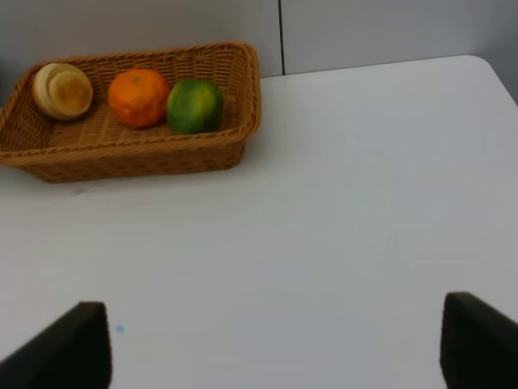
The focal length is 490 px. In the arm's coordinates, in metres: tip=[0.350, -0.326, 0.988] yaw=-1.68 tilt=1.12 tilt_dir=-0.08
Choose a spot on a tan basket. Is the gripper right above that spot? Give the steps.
Tan basket: pixel (130, 155)
Going straight down, the gripper lands: below the picture
Error right in the picture ≈ -0.149 m
Error up in the picture ≈ 0.310 m
Picture right, in the arm's axes = (cos(yaw), sin(yaw)) = (cos(-1.68), sin(-1.68)) = (-0.109, -0.994)
Picture up, in the arm's axes = (-sin(yaw), cos(yaw)) = (0.994, -0.109)
Move = error right × picture right + error up × picture up = -0.149 × (-0.109, -0.994) + 0.310 × (0.994, -0.109) = (0.324, 0.114) m
New position = tip + move = (0.350, -0.326) + (0.324, 0.114) = (0.674, -0.212) m
Distance to move = √(0.324² + 0.114²) = 0.343 m
Lined up (within 0.02 m)? 0.343 ≥ 0.02, so no
